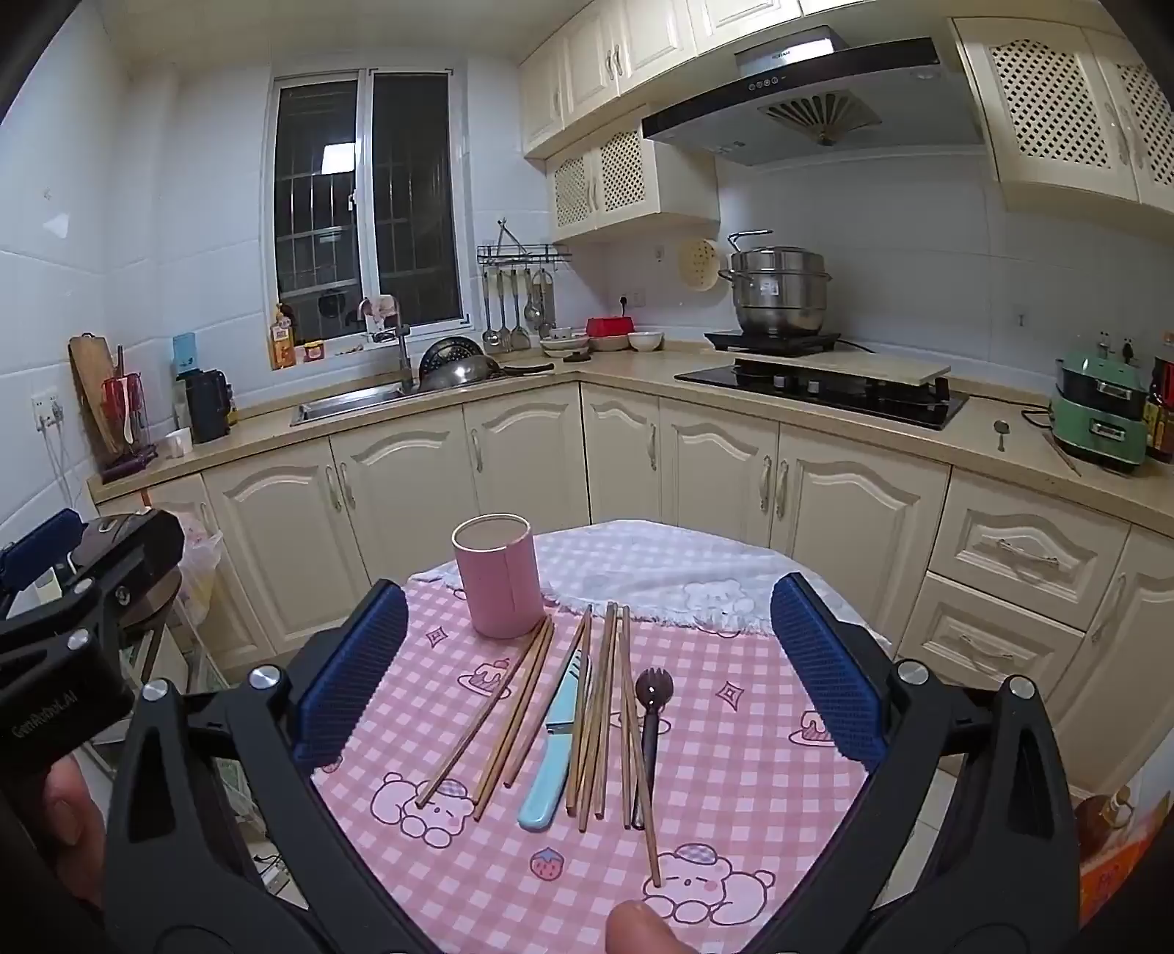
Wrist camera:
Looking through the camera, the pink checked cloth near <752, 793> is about 24 centimetres away.
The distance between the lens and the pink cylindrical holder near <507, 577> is 42 centimetres.
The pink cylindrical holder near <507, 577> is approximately 8 centimetres in width.
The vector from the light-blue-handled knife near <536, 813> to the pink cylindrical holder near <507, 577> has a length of 23 centimetres.
